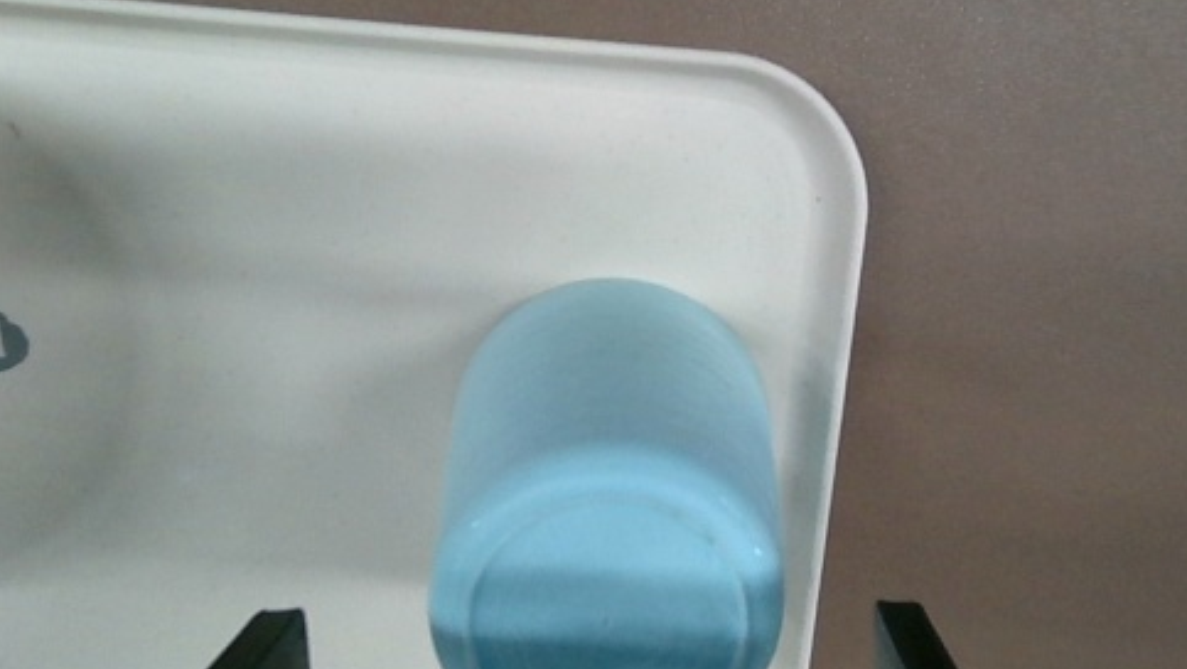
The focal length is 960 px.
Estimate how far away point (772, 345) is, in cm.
22.4
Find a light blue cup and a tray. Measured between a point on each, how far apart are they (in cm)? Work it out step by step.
Light blue cup: at (608, 586), depth ~ 13.3 cm
Tray: at (237, 234), depth ~ 21.5 cm
Offset in the image plane ~ 10.2 cm
Depth offset = 21.5 - 13.3 = 8.2 cm
Straight-line distance = sqrt(offset in the image plane**2 + depth offset**2) = sqrt(10.2**2 + 8.2**2) = 13.1 cm
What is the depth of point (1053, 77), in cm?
21.9
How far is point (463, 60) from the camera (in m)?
0.210
